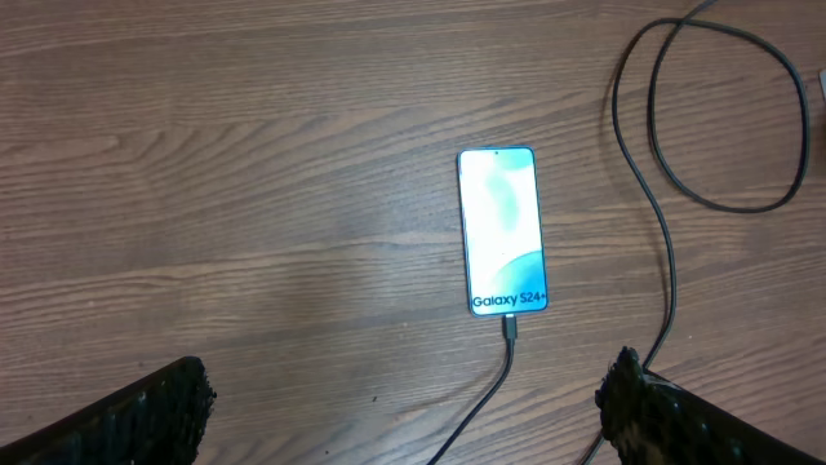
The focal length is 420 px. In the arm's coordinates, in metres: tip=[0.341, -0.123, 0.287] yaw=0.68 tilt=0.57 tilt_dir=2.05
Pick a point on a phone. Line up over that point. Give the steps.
Phone: pixel (497, 169)
Spot straight below the gripper: (372, 303)
Error right in the picture ~ 0.117 m
Error up in the picture ~ 0.127 m
Picture right, in the arm's axes = (cos(yaw), sin(yaw)) = (cos(0.68), sin(0.68)) = (0.778, 0.629)
Picture up, in the arm's axes = (-sin(yaw), cos(yaw)) = (-0.629, 0.778)
Move = error right * picture right + error up * picture up = 0.117 * (0.778, 0.629) + 0.127 * (-0.629, 0.778) = (0.011, 0.172) m
Target = tip + move = (0.341, -0.123) + (0.011, 0.172) = (0.352, 0.049) m
Distance to move = sqrt(0.011**2 + 0.172**2) = 0.172 m
Lined up already (within 0.02 m)? 0.172 >= 0.02, so no
